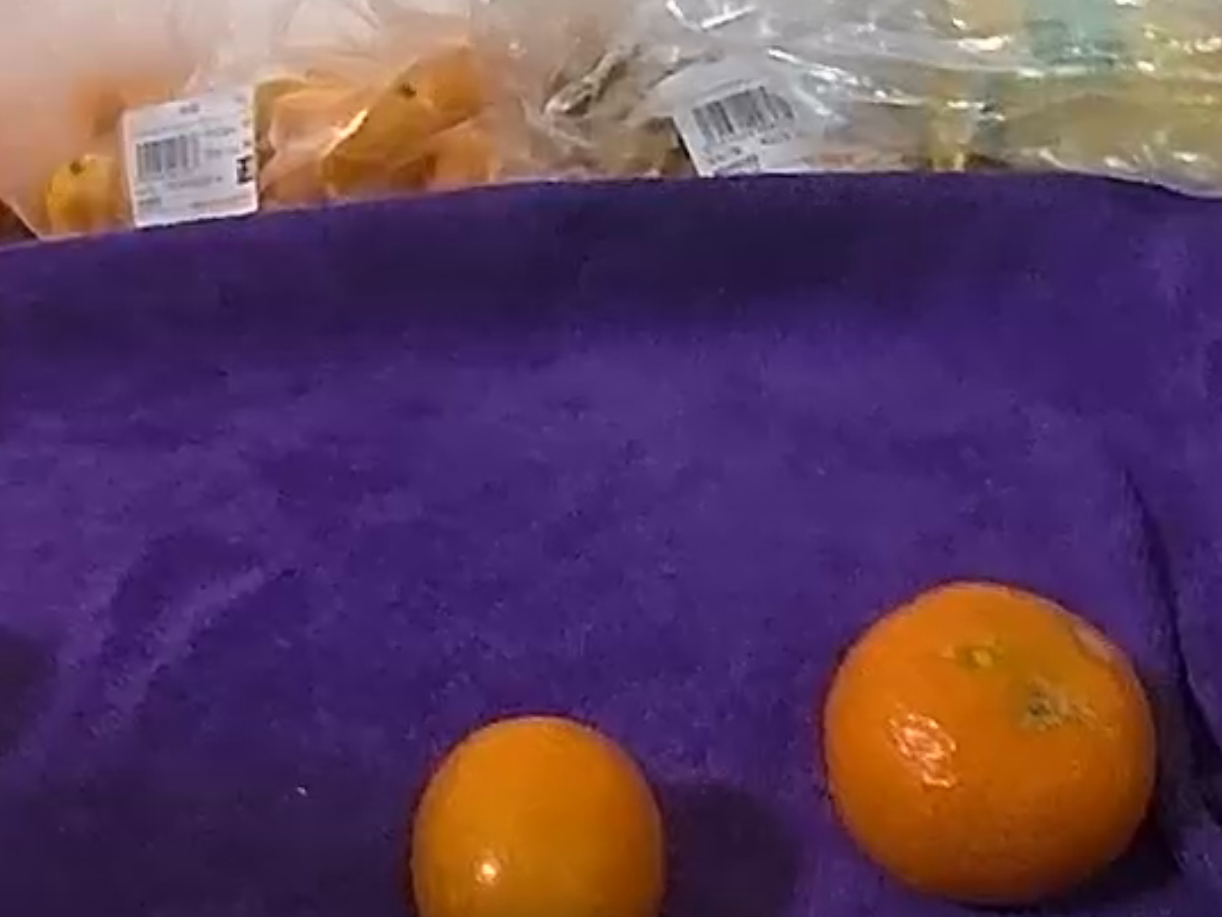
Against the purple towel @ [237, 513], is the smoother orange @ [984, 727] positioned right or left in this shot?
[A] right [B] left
A

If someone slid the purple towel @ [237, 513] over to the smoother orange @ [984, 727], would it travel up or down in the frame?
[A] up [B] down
B

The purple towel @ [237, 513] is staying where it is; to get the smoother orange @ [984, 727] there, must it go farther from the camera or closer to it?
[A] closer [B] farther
B

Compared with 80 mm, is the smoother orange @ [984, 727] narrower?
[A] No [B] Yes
B

